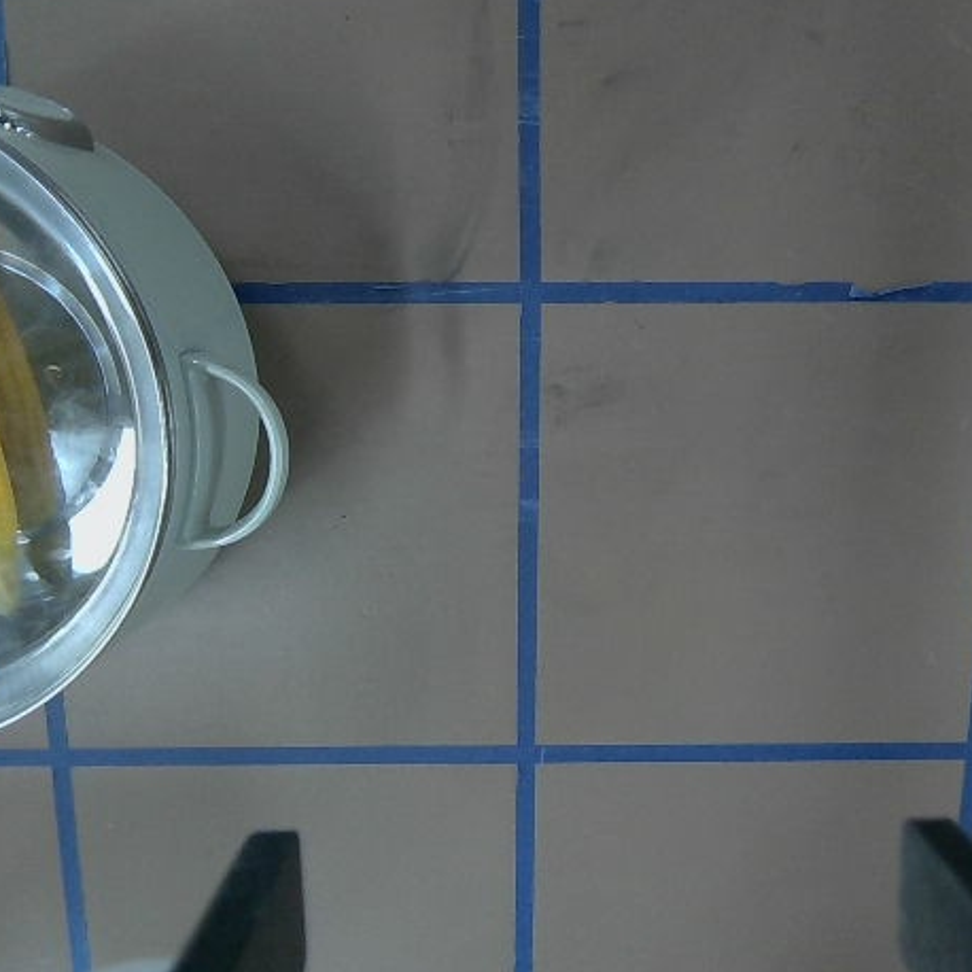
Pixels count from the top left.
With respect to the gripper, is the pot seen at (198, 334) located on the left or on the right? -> Left.
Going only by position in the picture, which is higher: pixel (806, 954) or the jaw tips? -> The jaw tips.
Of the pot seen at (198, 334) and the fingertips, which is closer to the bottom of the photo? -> The fingertips.
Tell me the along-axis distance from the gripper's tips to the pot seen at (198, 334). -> Roughly 226 mm.
